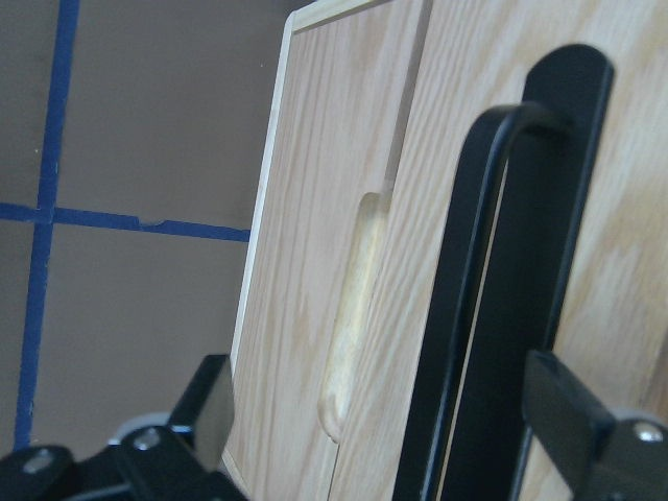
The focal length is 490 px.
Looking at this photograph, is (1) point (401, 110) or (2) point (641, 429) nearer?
(2) point (641, 429)

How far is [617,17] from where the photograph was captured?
139mm

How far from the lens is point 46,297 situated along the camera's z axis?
0.313 metres

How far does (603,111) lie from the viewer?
0.459ft

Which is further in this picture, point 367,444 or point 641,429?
point 367,444

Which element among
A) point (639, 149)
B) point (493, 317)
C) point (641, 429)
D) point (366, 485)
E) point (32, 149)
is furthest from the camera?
point (32, 149)

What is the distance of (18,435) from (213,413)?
11.21 inches

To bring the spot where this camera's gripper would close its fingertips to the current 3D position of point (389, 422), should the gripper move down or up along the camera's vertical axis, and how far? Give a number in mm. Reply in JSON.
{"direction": "down", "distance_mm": 35}

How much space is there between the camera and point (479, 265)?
0.132 m

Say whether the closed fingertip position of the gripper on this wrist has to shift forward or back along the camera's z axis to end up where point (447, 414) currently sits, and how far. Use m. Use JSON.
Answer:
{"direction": "back", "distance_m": 0.022}

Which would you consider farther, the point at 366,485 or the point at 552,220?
the point at 366,485

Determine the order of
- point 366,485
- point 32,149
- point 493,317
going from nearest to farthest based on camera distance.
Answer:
point 493,317
point 366,485
point 32,149

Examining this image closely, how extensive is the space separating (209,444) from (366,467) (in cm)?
11.9

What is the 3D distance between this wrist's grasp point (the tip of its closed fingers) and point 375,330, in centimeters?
6.1

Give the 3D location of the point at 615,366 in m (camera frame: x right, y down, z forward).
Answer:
(0.074, 0.032, 0.133)

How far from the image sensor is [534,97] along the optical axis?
0.518ft

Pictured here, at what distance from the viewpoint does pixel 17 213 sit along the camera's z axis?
29.4cm

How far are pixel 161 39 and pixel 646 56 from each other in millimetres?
278

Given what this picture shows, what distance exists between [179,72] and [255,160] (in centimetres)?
7.7

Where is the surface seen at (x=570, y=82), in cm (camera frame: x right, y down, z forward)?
(6.9, -5.0, 14.8)

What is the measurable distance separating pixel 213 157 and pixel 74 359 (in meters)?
0.167

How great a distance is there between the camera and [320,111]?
286mm

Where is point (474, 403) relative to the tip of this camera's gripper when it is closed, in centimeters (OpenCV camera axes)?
(3.2, 1.2, 0.2)

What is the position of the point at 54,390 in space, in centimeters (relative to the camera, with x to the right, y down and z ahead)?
(-19.4, 9.6, 32.8)

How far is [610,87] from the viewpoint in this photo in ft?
0.456

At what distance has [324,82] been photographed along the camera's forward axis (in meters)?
0.286

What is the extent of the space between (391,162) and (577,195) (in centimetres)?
9.4
